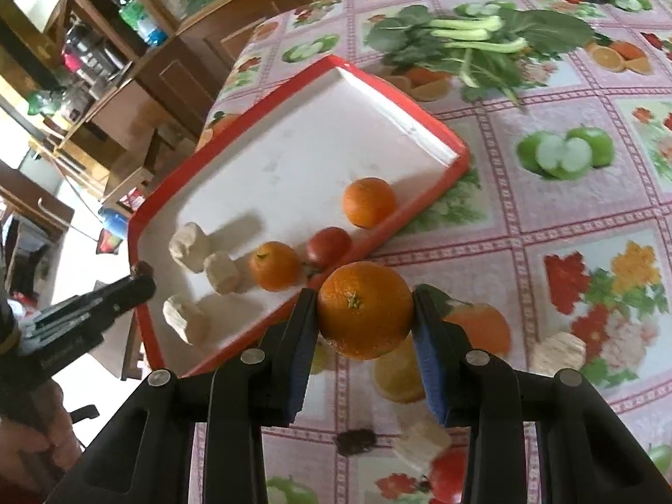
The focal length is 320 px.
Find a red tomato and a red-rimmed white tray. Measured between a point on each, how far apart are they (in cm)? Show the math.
Red tomato: at (327, 247), depth ≈ 20.0 cm
Red-rimmed white tray: at (273, 177), depth ≈ 28.0 cm
Difference across the image ≈ 8.0 cm
Depth difference = 28.0 − 20.0 = 8.0 cm
Total distance = √(difference across the image² + depth difference²) = √(8.0² + 8.0²) = 11.3 cm
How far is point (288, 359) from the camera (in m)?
0.08
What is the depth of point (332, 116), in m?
0.29
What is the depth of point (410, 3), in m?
0.37
